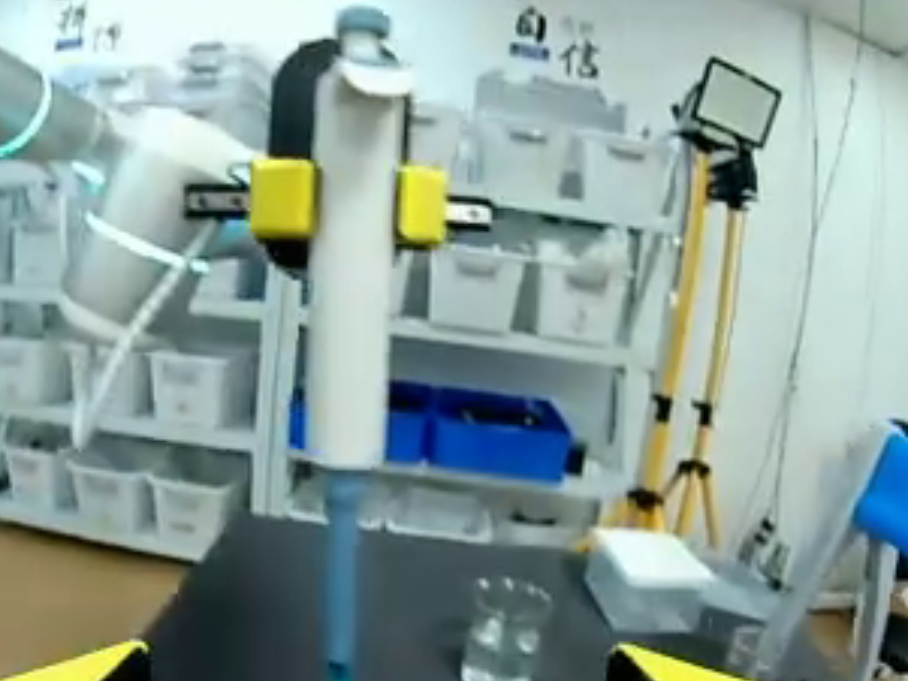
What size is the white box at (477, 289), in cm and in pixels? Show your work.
Actual size ≈ 25.6 cm
Opposite edges: (428, 282), (518, 295)
Size in pixels = √((518 - 428)² + (295 - 282)²) = 91 px
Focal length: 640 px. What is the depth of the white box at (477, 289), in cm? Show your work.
Depth = focal length × actual size / size in pixels = 640 × 25.6 / 91 = 180.0 cm
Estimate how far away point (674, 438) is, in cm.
232.5
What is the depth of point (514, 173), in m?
1.769
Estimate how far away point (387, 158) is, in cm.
17.5
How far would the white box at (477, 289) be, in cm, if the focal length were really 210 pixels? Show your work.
Depth = focal length × actual size / size in pixels = 210 × 25.6 / 91 = 59.1 cm
